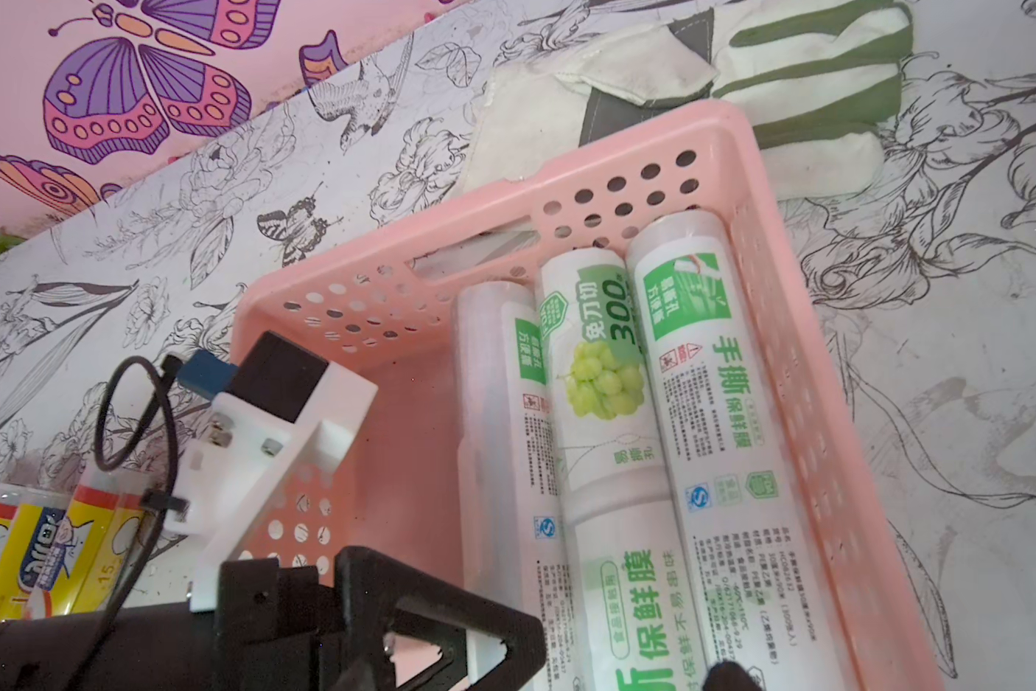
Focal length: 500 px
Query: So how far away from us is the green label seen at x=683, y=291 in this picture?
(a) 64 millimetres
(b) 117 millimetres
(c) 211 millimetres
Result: c
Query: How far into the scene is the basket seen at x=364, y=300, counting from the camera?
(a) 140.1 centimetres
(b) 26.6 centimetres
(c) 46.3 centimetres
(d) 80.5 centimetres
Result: b
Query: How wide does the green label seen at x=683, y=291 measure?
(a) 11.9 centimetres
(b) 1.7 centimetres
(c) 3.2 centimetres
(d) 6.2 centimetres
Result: c
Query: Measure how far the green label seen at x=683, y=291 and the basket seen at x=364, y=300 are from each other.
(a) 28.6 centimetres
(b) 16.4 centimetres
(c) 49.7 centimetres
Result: b
